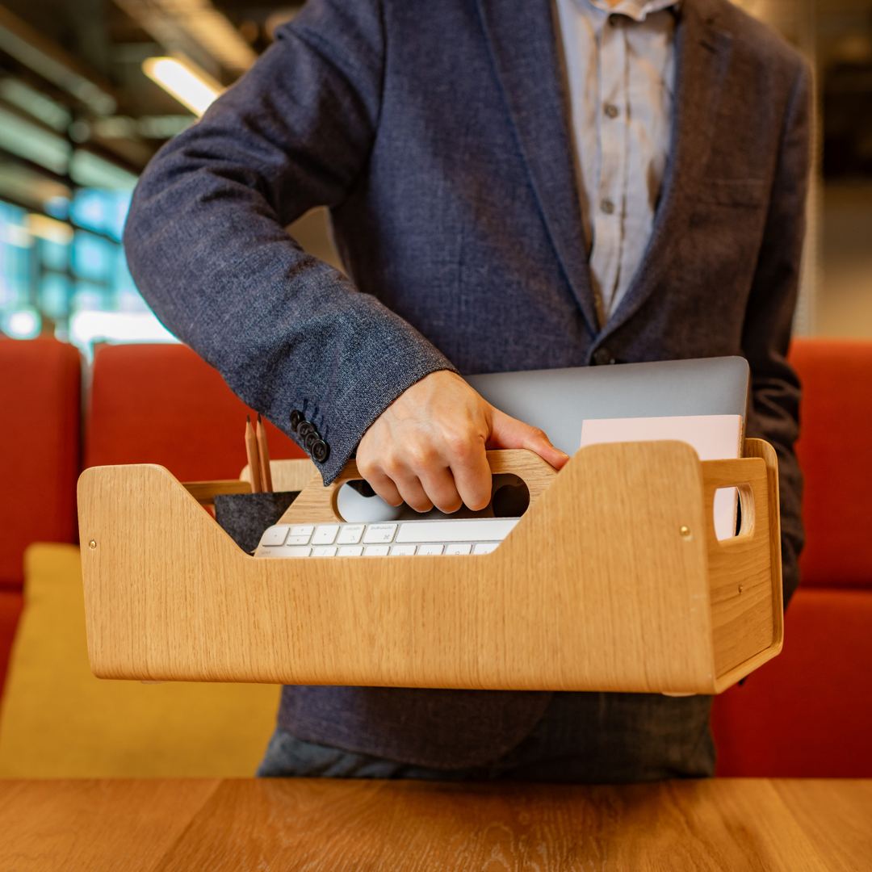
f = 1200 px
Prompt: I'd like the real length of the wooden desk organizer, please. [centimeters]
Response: Roughly 40.3 cm.

